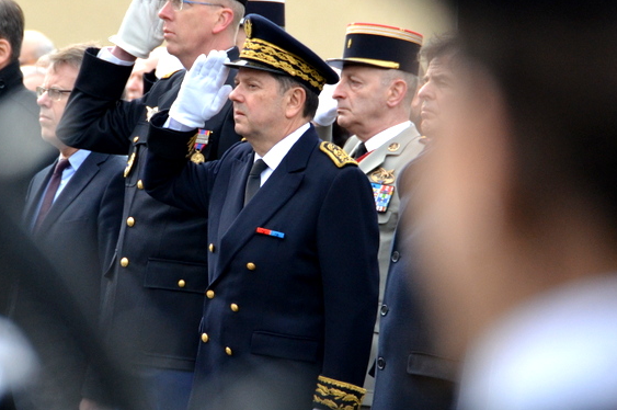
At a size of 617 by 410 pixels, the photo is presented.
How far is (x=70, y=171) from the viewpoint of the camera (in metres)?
9.95

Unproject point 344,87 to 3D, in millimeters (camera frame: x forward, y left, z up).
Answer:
(10401, -144, 469)

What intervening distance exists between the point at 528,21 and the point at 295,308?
21.0 ft

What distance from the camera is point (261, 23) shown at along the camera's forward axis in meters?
8.55

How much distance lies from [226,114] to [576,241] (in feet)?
25.8

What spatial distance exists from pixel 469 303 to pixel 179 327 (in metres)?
6.90

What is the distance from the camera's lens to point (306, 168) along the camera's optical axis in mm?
8352

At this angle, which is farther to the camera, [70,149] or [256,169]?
[70,149]

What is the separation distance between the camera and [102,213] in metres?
9.61

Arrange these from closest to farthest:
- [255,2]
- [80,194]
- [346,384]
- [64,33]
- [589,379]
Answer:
[589,379] → [346,384] → [80,194] → [255,2] → [64,33]

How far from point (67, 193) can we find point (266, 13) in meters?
2.30

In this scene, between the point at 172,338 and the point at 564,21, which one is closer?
the point at 564,21

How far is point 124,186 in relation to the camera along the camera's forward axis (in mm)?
9680

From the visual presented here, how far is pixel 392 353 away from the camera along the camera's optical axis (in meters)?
8.08

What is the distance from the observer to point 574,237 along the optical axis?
1.68 meters

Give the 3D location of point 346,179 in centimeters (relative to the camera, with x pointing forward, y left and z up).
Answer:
(823, -12, 8)

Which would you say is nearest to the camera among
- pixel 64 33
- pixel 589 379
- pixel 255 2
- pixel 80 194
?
pixel 589 379

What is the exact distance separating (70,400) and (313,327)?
628 centimetres

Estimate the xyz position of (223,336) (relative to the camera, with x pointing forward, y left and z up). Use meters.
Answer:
(8.13, 0.27, -0.41)

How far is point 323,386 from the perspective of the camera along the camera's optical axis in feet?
25.5

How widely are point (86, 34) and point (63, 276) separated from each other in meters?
13.0

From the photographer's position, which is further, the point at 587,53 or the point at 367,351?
the point at 367,351

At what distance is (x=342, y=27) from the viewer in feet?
45.4
